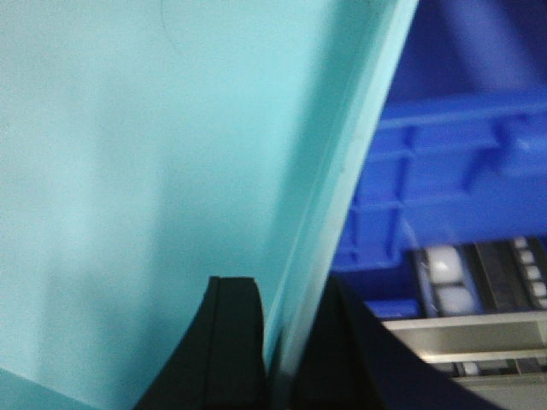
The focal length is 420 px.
(1) Please give distance of the blue bin located at x=155, y=171 from the spot at pixel x=46, y=177. Use millimeters.
Solution: Estimated: 47mm.
(2) Guess how far the blue bin located at x=155, y=171 is from the lens. Use millimeters.
Solution: 185mm or so.
(3) please estimate depth for the spot at pixel x=508, y=160
Use millimeters.
Solution: I'd say 247mm.
